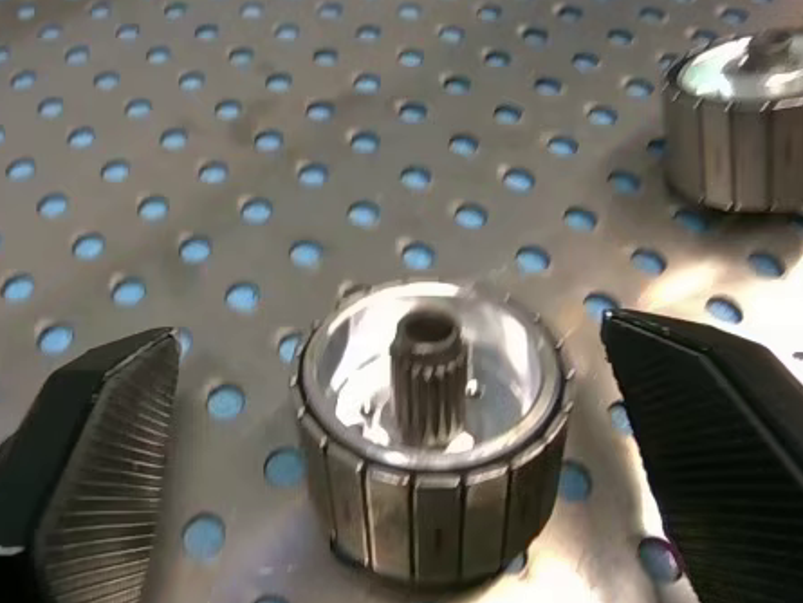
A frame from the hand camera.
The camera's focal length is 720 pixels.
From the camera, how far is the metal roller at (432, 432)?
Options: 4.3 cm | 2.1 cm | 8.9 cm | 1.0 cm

8.9 cm

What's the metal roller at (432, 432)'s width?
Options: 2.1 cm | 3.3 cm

3.3 cm

